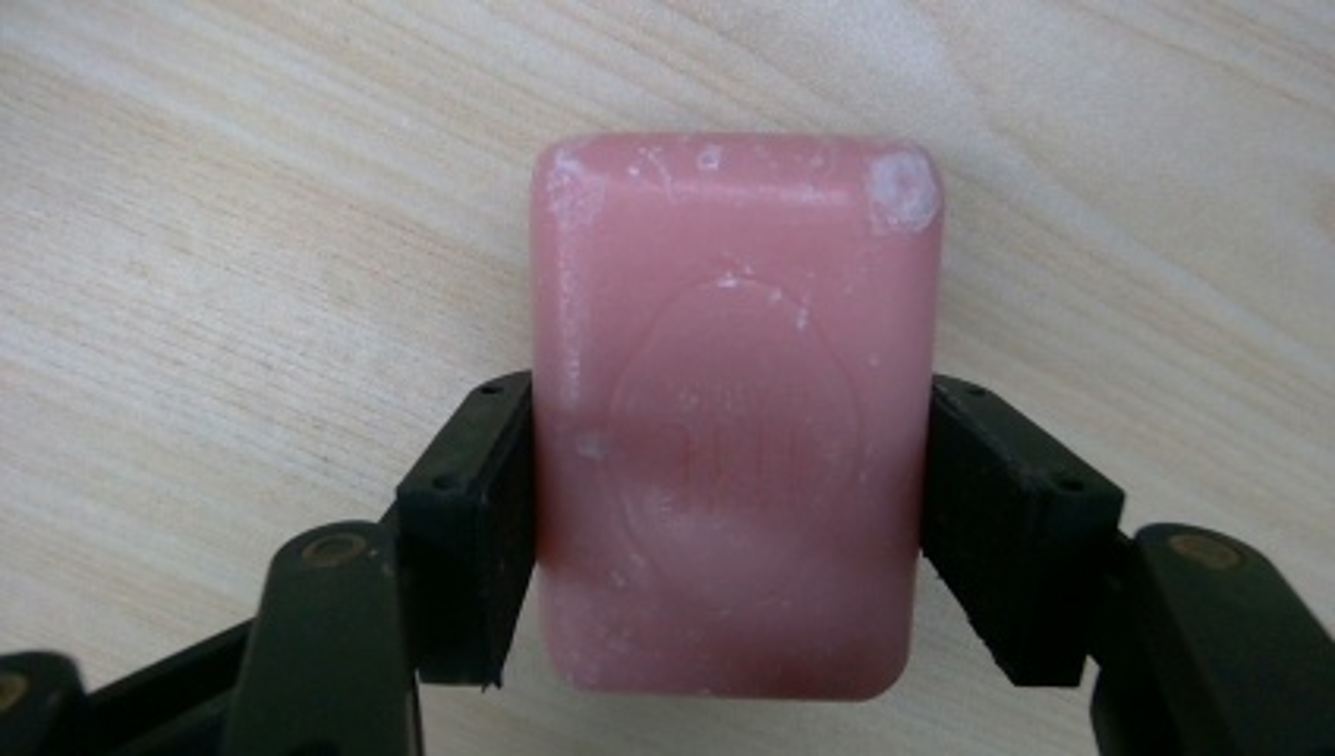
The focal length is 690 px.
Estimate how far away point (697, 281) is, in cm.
7.7
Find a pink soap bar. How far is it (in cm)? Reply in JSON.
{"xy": [735, 417], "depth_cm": 7.9}
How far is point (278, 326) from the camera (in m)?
0.122
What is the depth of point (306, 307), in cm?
12.2
